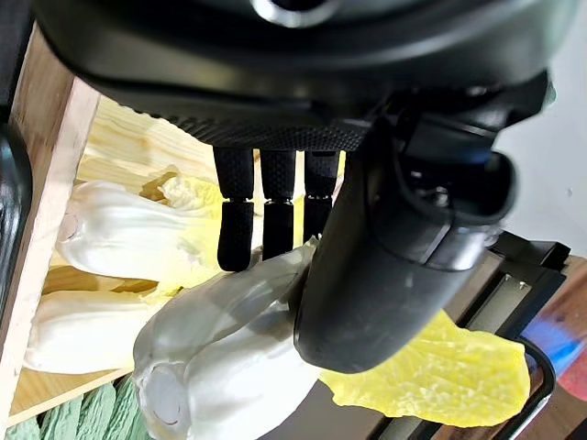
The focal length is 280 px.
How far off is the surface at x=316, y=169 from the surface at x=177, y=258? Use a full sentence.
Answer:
The direct distance between the surface at x=177, y=258 and the surface at x=316, y=169 works out to 8.2in.
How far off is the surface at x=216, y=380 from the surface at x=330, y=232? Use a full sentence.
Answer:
The direct distance between the surface at x=330, y=232 and the surface at x=216, y=380 works out to 2.7in.
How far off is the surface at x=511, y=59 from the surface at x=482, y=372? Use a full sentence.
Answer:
The direct distance between the surface at x=482, y=372 and the surface at x=511, y=59 works out to 4.5in.
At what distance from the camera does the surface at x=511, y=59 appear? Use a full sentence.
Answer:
The distance from the camera to the surface at x=511, y=59 is 1.7in.
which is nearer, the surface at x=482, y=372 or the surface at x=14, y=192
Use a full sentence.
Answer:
When the surface at x=482, y=372 and the surface at x=14, y=192 are compared by distance to the camera, the closer is the surface at x=482, y=372.
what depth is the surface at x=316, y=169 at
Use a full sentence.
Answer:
The surface at x=316, y=169 has a depth from the camera of 5.6in.
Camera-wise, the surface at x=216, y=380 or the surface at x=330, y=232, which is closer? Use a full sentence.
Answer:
The surface at x=216, y=380 and the surface at x=330, y=232 differ in depth, and the closer of them is the surface at x=330, y=232.
